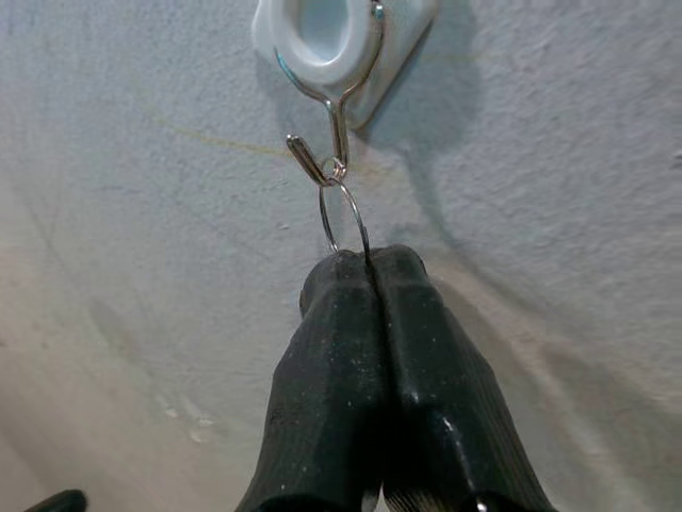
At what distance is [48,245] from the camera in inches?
11.51

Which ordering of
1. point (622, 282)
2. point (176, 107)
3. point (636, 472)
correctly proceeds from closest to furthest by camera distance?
point (622, 282) < point (636, 472) < point (176, 107)

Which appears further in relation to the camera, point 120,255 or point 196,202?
point 120,255

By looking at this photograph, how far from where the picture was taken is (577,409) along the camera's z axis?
12.1cm

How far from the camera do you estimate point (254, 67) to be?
12.9 centimetres

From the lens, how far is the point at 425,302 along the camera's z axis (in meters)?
0.077

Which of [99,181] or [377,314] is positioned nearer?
[377,314]

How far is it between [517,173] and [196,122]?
0.363 feet

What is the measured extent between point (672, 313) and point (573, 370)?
30 millimetres

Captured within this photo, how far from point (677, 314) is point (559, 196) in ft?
0.120

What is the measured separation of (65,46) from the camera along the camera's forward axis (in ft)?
0.583

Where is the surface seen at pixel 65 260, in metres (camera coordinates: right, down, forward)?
(-0.184, 0.008, 0.287)

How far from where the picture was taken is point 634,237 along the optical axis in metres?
0.093

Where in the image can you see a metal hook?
(308,158)

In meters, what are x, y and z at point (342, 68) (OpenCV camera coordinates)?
(0.000, -0.043, 0.103)

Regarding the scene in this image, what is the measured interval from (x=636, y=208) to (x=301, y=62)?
84 millimetres

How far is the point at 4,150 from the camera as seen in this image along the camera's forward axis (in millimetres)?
260

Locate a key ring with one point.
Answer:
(343,218)

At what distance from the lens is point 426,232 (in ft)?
0.397
